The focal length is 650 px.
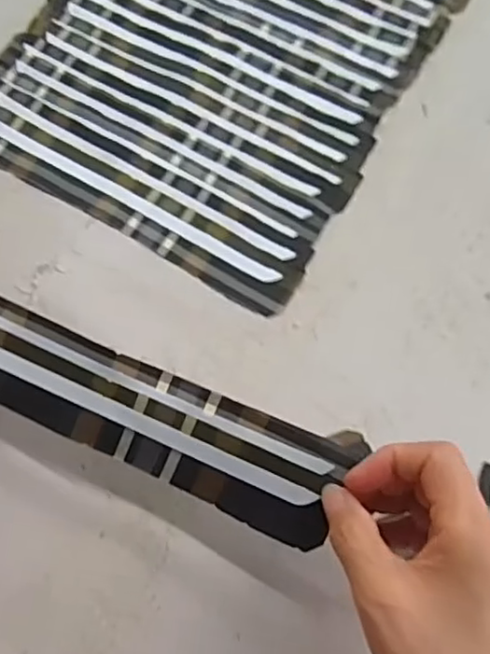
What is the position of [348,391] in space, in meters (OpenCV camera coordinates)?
(0.058, 0.043, 0.405)

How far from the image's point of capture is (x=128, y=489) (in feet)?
1.164

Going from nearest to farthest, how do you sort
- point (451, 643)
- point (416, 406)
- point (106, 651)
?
1. point (451, 643)
2. point (106, 651)
3. point (416, 406)

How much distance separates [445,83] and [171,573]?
395 millimetres

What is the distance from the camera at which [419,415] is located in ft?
1.341

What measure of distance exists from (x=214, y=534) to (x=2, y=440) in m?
0.134

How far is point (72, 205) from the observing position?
1.420 ft

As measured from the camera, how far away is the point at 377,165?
48.5 centimetres

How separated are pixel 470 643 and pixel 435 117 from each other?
1.222 feet

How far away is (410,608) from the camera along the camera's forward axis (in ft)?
0.843

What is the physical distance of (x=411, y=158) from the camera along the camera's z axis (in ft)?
1.613

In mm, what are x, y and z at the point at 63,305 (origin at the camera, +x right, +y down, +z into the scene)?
(-116, -11, 396)

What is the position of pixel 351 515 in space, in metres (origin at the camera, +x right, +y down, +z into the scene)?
(0.046, 0.088, 0.297)

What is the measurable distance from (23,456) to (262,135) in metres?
0.276

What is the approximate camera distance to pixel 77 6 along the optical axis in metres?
0.512

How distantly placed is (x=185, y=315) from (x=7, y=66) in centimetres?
23.7

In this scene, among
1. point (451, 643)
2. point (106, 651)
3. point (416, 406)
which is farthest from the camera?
point (416, 406)

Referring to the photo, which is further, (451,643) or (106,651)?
(106,651)

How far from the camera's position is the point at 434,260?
0.459m

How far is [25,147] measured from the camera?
17.64 inches

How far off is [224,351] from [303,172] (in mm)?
145

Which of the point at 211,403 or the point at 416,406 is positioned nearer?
the point at 211,403
